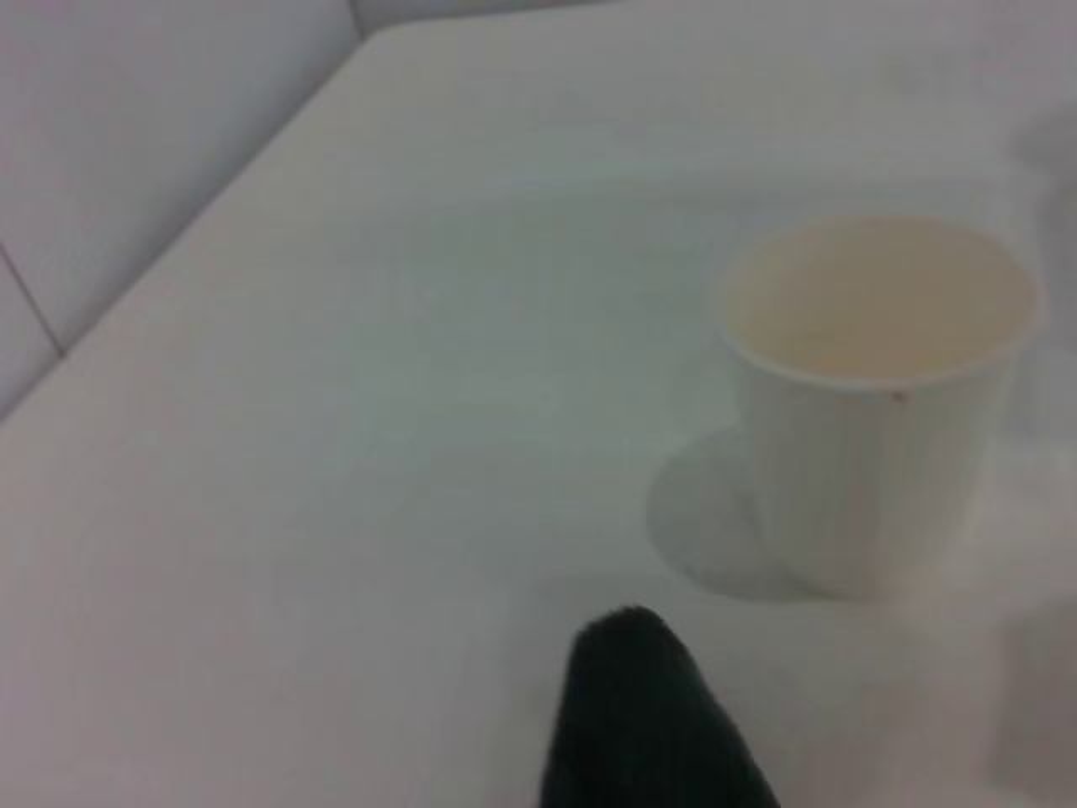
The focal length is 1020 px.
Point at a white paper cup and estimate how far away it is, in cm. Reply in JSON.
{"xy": [877, 332], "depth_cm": 26.7}
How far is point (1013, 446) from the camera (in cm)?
30.2
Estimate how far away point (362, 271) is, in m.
0.443
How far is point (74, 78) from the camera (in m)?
0.454
